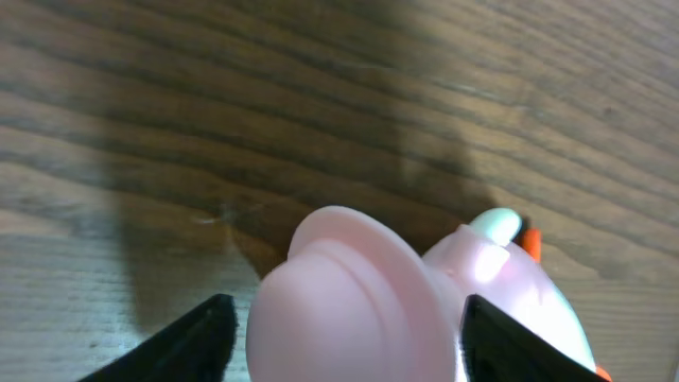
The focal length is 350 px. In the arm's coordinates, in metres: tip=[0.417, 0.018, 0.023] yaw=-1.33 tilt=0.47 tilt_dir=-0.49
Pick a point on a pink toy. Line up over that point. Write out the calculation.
Pink toy: pixel (357, 308)
Where the gripper would land: (338, 313)
Gap right in the image: about -0.003 m
Gap up in the image: about 0.012 m
Image right, in the arm's axes = (cos(yaw), sin(yaw)) = (cos(-1.33), sin(-1.33)) = (0.238, -0.971)
Image up, in the arm's axes = (-sin(yaw), cos(yaw)) = (0.971, 0.238)
Move = gap right * image right + gap up * image up = -0.003 * (0.238, -0.971) + 0.012 * (0.971, 0.238) = (0.011, 0.006) m
Target = tip + move = (0.417, 0.018) + (0.011, 0.006) = (0.428, 0.024) m
Distance to move = sqrt(0.011^2 + 0.006^2) = 0.013 m
Already lined up (within 0.02 m)? 0.013 < 0.02, so yes
